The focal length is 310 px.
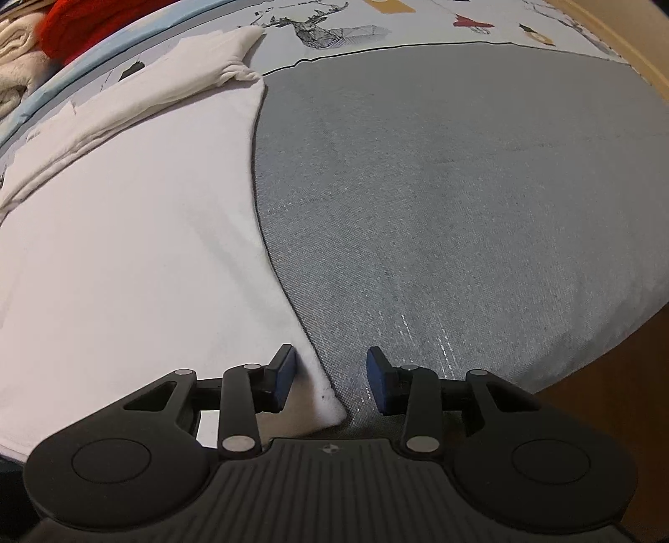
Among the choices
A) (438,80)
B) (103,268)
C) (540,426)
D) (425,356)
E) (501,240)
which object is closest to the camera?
(540,426)

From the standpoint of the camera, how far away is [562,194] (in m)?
0.188

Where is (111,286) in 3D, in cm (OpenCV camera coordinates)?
(-16.5, 0.4, 19.3)

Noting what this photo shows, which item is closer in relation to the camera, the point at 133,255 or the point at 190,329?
the point at 190,329

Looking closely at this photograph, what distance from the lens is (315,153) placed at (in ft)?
0.718

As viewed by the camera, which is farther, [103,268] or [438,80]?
[438,80]

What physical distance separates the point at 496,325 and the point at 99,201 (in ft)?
1.105

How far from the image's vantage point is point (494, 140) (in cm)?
21.2

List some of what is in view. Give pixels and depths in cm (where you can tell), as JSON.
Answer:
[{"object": "brown floor", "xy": [606, 417]}, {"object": "printed white sheet", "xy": [334, 29], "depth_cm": 31.6}, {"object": "red cushion", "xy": [79, 16]}, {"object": "grey mat", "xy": [439, 188], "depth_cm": 19.6}]

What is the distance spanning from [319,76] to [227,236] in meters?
0.196

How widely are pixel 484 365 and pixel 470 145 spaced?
0.542 feet

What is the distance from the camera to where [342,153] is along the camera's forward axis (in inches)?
8.49

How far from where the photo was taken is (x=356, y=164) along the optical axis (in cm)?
21.0

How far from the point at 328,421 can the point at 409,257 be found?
0.102m

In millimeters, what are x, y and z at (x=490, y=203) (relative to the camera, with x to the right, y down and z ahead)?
(109, -53, 189)

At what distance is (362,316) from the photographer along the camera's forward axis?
0.167 metres

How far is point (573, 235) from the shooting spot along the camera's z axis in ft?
0.572

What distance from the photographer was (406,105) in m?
0.233
